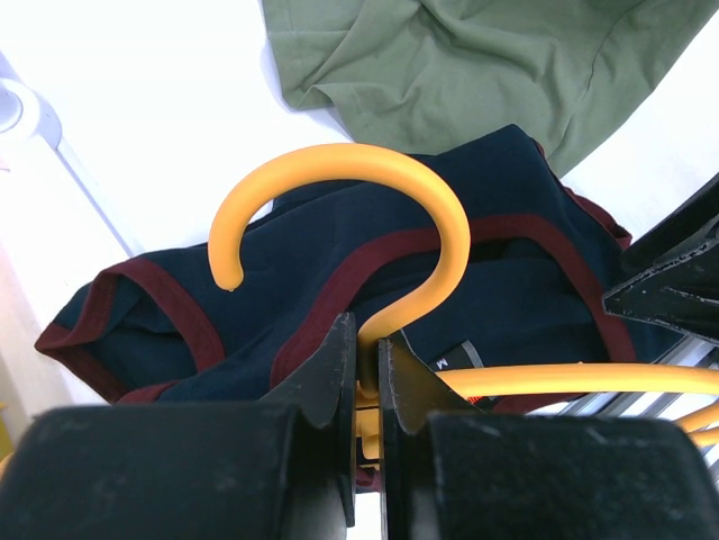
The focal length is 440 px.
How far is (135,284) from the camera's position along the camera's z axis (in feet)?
0.850

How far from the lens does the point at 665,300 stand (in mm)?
215

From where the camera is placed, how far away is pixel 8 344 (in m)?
0.291

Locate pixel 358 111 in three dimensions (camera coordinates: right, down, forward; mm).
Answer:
(-5, -127, 350)

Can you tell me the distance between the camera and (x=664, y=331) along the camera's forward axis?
0.850 feet

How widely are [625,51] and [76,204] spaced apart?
473mm

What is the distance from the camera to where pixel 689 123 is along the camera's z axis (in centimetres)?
41.1

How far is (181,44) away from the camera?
1.183 feet

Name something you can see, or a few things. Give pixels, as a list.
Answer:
- hanger [337, 161]

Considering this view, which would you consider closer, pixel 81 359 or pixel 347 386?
pixel 347 386

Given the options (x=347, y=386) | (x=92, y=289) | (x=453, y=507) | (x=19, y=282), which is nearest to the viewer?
(x=453, y=507)

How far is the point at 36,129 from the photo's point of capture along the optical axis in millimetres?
305

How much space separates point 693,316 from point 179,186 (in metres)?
0.335

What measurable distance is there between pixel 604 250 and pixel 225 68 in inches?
12.60

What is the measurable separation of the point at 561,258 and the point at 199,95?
29.8 cm

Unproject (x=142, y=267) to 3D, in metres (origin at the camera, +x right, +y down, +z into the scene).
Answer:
(-0.125, -0.002, 0.245)

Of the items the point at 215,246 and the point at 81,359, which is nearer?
the point at 215,246

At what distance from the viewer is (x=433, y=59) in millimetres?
361
